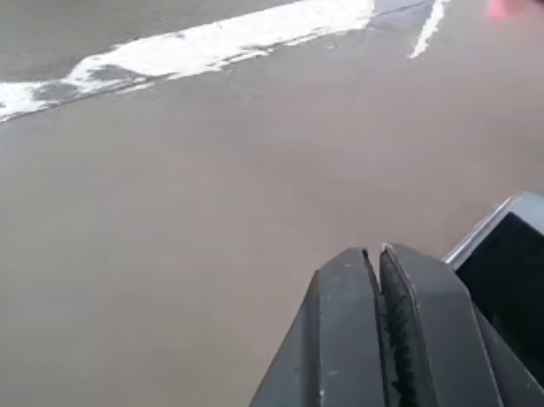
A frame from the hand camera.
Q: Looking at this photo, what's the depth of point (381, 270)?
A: roughly 88 mm
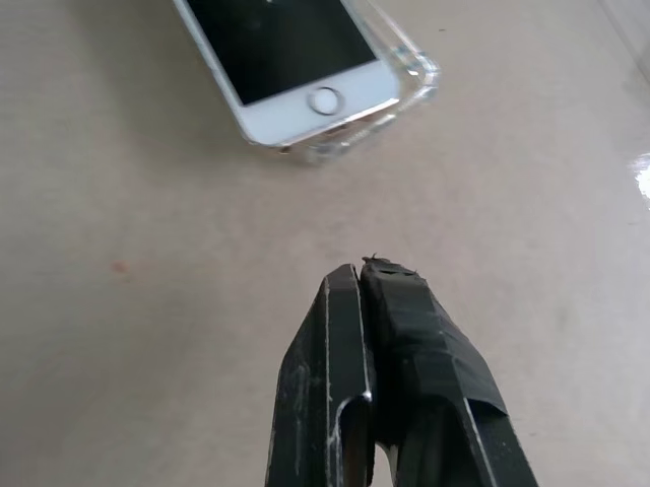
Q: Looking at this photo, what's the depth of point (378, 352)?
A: roughly 66 mm
